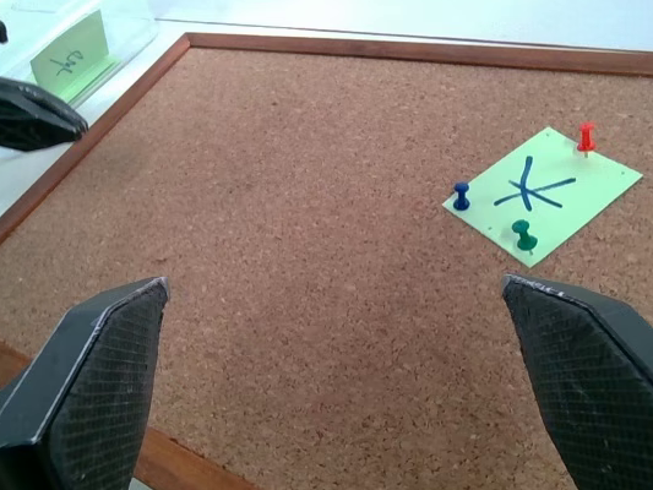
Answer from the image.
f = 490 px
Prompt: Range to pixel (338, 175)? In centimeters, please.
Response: 26.4

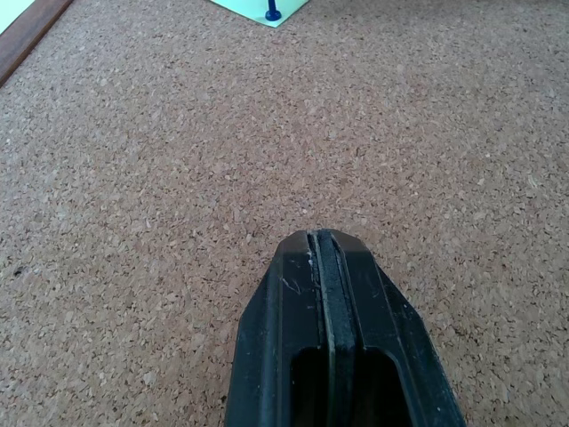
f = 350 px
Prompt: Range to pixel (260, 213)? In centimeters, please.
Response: 11.6

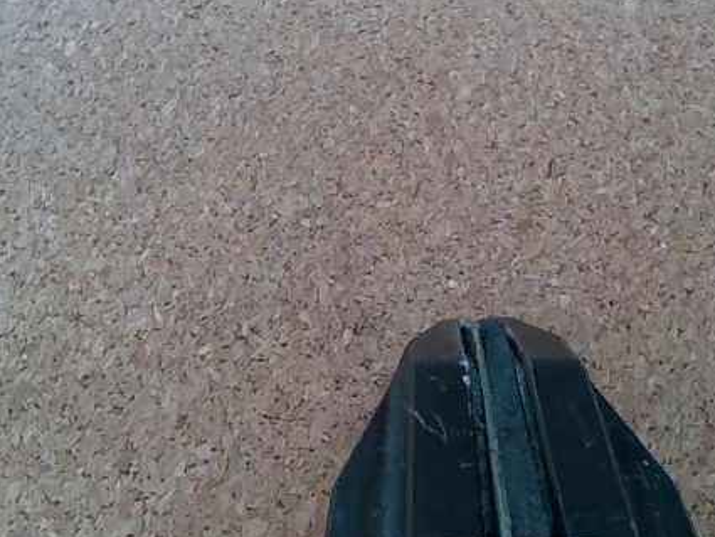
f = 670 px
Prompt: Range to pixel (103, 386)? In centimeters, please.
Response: 11.4

